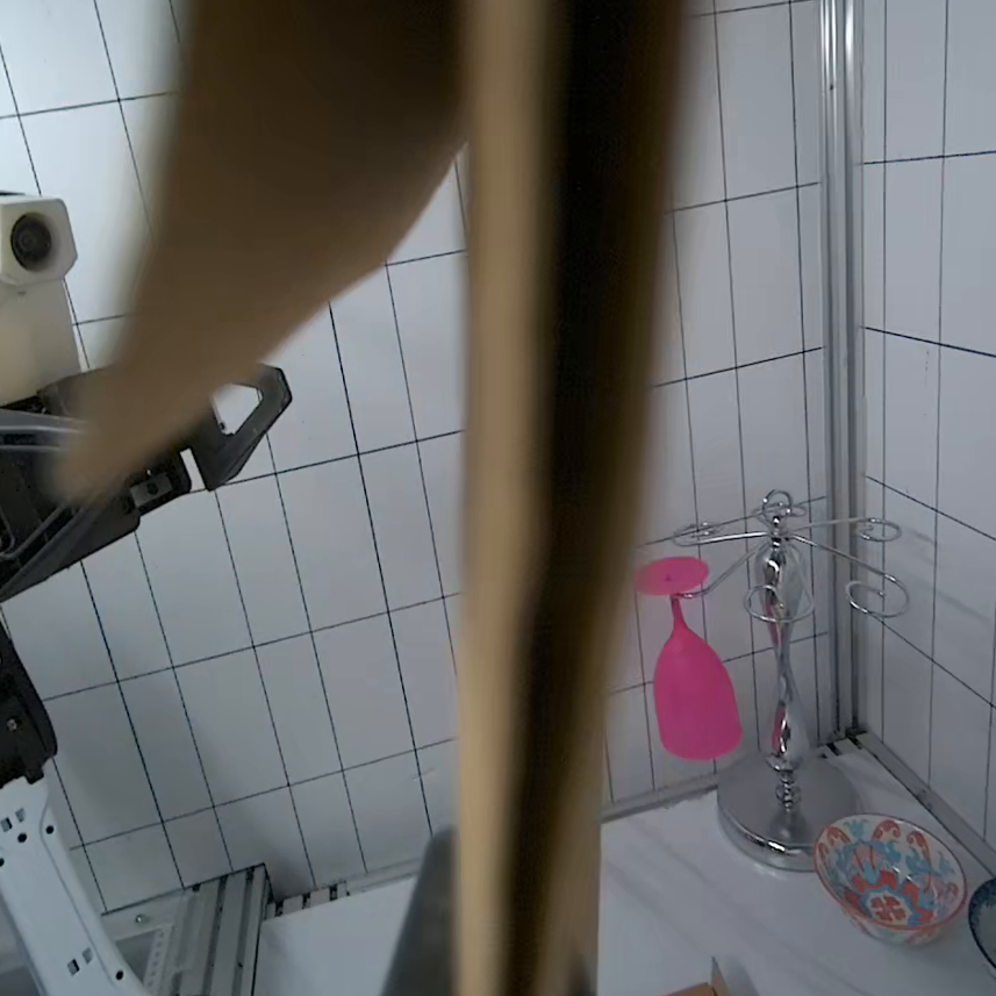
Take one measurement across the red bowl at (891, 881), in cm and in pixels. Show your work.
Real size ≈ 10.9 cm
Opposite edges: (847, 916), (931, 832)
Size in pixels = √((931 - 847)² + (916 - 832)²) = 119 px
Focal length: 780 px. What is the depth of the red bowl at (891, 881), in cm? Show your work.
Distance from the camera = focal length × real size / size in pixels = 780 × 10.9 / 119 = 71.4 cm
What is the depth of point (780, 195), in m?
0.82
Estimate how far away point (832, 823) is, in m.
0.75
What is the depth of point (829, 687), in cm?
96.2
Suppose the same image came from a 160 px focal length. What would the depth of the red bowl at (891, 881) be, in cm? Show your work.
Distance from the camera = focal length × real size / size in pixels = 160 × 10.9 / 119 = 14.7 cm
